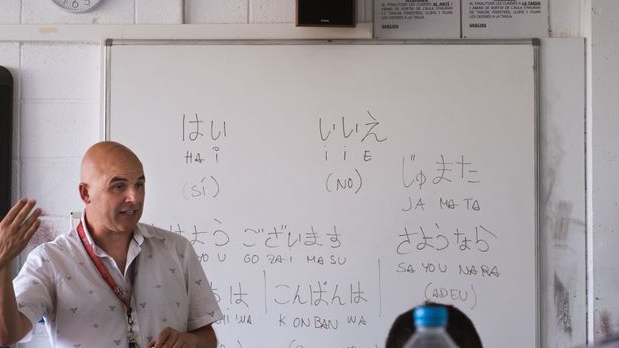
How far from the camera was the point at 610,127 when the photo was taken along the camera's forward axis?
370 cm

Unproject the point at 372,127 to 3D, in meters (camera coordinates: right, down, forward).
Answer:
(0.24, -0.18, 3.82)

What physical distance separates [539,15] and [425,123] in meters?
0.62

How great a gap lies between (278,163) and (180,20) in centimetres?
69

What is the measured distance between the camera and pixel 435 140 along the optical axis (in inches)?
150

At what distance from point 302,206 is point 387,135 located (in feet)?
1.40

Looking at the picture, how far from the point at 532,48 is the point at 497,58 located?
0.14 metres

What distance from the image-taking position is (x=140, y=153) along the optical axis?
386 cm

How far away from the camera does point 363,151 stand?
3810 millimetres

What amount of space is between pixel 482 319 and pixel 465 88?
889mm

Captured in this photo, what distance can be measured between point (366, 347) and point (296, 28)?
1.26 m

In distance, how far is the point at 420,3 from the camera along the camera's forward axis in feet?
12.7

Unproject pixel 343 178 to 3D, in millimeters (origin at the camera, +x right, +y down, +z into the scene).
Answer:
(131, 17, 3808)

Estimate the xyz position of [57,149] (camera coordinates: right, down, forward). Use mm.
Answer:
(-980, -94, 3926)

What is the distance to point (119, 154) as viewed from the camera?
298 cm

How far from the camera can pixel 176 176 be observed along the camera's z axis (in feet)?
12.6

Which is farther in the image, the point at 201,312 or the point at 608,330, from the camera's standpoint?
the point at 608,330

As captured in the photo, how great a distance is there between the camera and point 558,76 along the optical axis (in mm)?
3788

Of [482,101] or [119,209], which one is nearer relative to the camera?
[119,209]

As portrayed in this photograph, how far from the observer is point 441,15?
3.87m
